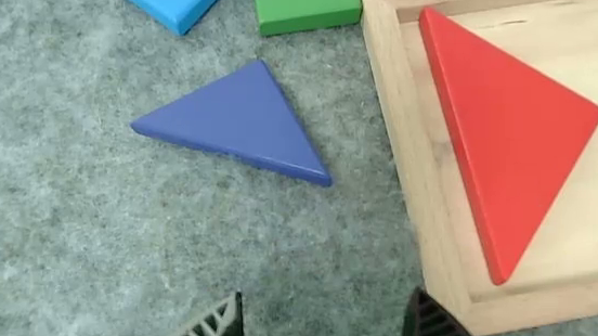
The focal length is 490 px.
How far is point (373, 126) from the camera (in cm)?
13.3
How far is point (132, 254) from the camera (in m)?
0.12
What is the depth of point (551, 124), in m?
0.13
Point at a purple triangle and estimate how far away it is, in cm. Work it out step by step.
Location: (238, 123)
Edge pixels: (230, 155), (258, 59)
Size in pixels = √((258 - 230)² + (155 - 59)²) = 100 px
Actual size ≈ 2.8 cm
Distance = focal length × actual size / size in pixels = 490 × 2.8 / 100 = 13.7 cm
